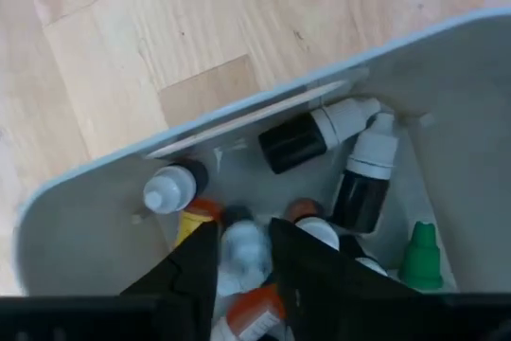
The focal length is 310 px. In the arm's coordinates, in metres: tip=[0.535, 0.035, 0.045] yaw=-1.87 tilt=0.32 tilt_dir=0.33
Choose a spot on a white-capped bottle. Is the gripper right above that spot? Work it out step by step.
White-capped bottle: pixel (241, 242)
Going straight down, the gripper lands at: (241, 227)
Gap right in the picture ~ 0.001 m
Gap up in the picture ~ -0.002 m
Picture right, in the arm's axes = (cos(yaw), sin(yaw)) = (cos(-1.87), sin(-1.87)) = (-0.295, -0.956)
Picture up, in the arm's axes = (-sin(yaw), cos(yaw)) = (0.956, -0.295)
Move = gap right * picture right + gap up * picture up = 0.001 * (-0.295, -0.956) + (-0.002) * (0.956, -0.295) = (-0.002, 0.000) m
New position = tip + move = (0.535, 0.035) + (-0.002, 0.000) = (0.533, 0.035) m
Distance to move = sqrt((-0.002)**2 + 0.000**2) = 0.002 m
Lined up (within 0.02 m)? 0.002 < 0.02, so yes
